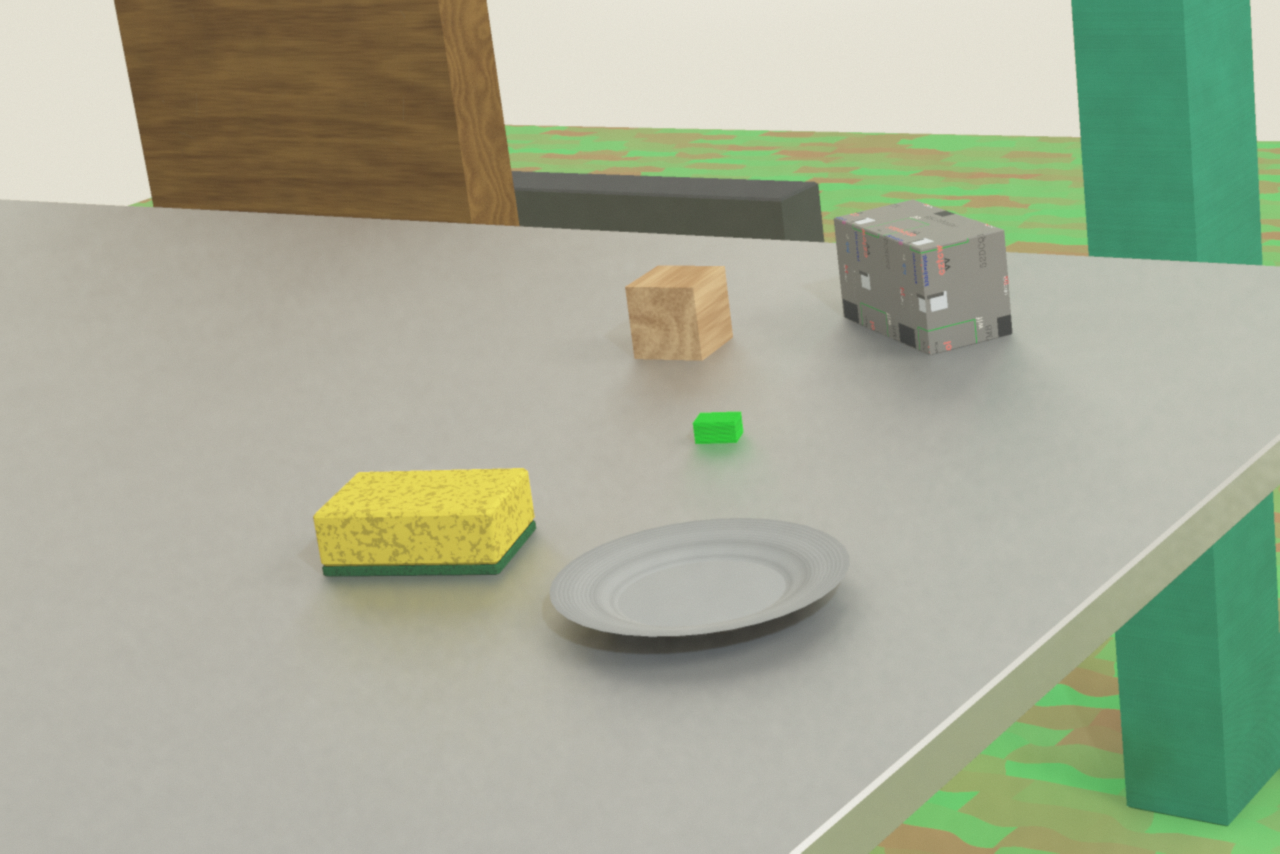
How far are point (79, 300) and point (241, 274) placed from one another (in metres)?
0.136

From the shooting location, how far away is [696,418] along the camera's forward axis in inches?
59.62

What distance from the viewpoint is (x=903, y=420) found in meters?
1.505

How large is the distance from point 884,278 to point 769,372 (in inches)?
4.13

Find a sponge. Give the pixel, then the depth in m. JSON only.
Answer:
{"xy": [425, 523], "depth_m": 1.345}

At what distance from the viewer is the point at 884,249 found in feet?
5.402

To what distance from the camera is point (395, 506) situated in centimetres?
135.8

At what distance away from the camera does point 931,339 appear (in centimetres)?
161.9

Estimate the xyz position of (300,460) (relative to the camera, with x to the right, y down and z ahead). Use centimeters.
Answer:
(-21.9, 2.2, 157.9)

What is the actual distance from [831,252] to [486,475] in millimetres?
589

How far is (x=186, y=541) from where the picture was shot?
1.459 metres

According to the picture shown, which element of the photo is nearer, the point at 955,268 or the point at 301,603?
the point at 301,603

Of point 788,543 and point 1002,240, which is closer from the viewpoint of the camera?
point 788,543

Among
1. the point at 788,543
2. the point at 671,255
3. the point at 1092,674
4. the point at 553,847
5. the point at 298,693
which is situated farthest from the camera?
the point at 1092,674

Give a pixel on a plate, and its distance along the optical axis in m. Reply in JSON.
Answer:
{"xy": [699, 577], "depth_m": 1.294}

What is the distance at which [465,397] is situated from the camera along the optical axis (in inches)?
65.49

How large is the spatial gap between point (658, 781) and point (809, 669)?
0.408 ft

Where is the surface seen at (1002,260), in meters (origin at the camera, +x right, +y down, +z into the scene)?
(0.240, -0.110, 1.625)

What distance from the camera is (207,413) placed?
170.4 cm
